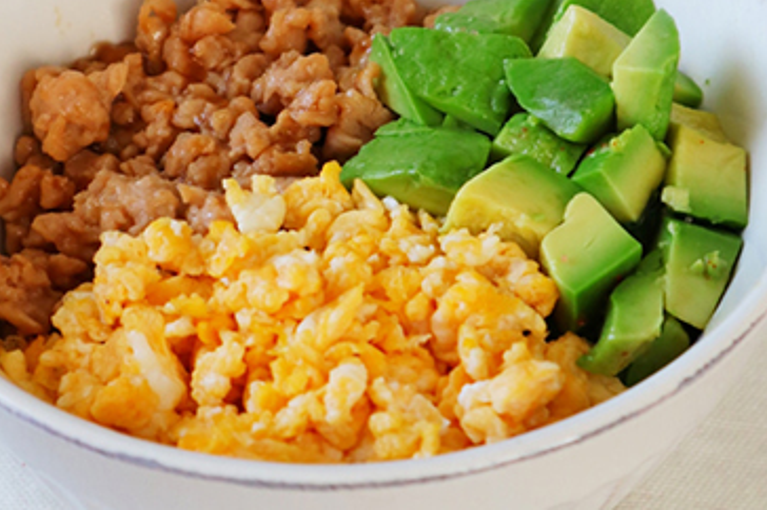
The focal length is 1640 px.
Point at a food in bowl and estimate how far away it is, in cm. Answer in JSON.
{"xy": [355, 262], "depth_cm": 23.7}
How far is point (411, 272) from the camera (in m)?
0.239
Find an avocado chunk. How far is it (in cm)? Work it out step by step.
Location: (418, 165)
Opposite edges: (342, 173), (487, 157)
Apparent size = sqrt((487 - 342)^2 + (173 - 157)^2) = 146 px
Real size ≈ 2.3 cm
Distance from the camera = focal length * real size / apparent size = 1640 * 2.3 / 146 = 25.8 cm
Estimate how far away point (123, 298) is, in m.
0.237
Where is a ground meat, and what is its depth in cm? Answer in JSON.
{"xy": [184, 116], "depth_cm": 27.6}
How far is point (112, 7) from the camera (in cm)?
28.9
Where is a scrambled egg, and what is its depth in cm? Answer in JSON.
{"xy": [306, 336], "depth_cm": 22.9}
